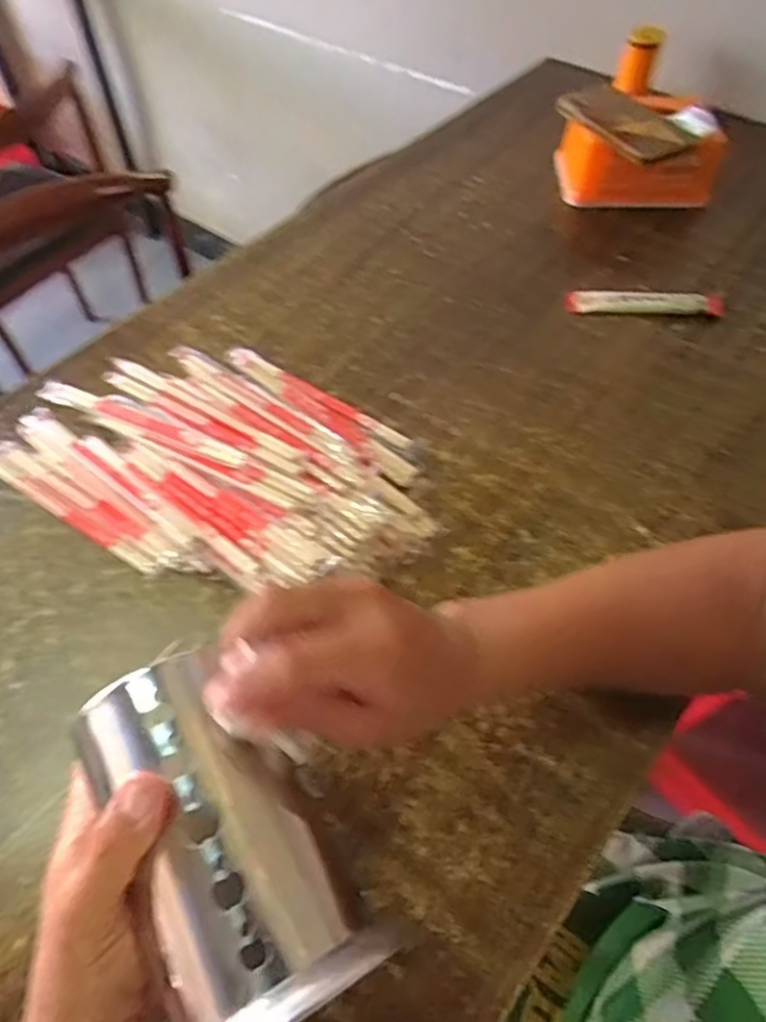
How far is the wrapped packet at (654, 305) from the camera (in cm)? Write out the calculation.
Opposite edges: (566, 301), (723, 305)
Actual span ≈ 15.5 cm
Apparent span = √((723 − 566)² + (305 − 301)²) = 157 px
Focal length ≈ 660 px
Distance = focal length × actual span ÷ apparent span = 660 × 15.5 ÷ 157 = 65.2 cm
